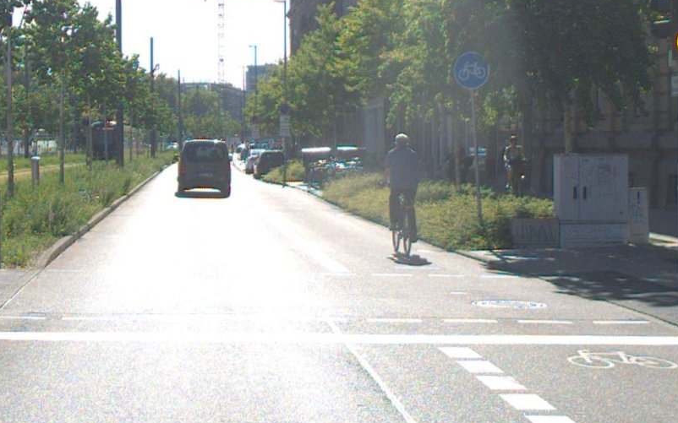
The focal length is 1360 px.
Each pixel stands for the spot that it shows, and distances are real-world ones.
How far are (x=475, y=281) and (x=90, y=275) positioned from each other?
4672 millimetres

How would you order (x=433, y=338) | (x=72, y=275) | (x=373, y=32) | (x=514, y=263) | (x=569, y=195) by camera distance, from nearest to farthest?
(x=433, y=338) → (x=72, y=275) → (x=514, y=263) → (x=569, y=195) → (x=373, y=32)

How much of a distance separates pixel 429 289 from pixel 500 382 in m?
6.18

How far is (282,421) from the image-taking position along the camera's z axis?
305 inches

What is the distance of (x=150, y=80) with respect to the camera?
240 ft

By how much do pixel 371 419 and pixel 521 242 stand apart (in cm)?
1515

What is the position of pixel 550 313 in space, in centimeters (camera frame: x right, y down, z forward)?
(201, 92, 1330)

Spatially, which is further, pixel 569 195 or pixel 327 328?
pixel 569 195

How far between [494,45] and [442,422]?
1597 cm

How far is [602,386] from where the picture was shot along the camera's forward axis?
9.11 meters

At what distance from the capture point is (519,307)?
13.7 metres

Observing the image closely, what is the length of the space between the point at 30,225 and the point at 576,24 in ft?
31.2

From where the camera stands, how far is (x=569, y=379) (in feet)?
31.3

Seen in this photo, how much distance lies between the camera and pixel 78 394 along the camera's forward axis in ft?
28.0

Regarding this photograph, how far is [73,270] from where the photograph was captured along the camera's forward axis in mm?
17077

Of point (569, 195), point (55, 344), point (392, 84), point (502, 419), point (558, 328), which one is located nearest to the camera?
point (502, 419)

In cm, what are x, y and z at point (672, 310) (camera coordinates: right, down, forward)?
(322, 91, 1361)

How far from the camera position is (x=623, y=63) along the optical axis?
2428cm

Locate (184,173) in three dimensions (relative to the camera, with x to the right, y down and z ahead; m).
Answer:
(-5.15, -1.19, 45.21)

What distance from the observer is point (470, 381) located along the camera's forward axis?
366 inches

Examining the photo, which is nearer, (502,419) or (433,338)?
(502,419)

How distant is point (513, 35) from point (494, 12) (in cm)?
69

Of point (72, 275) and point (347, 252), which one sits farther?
point (347, 252)
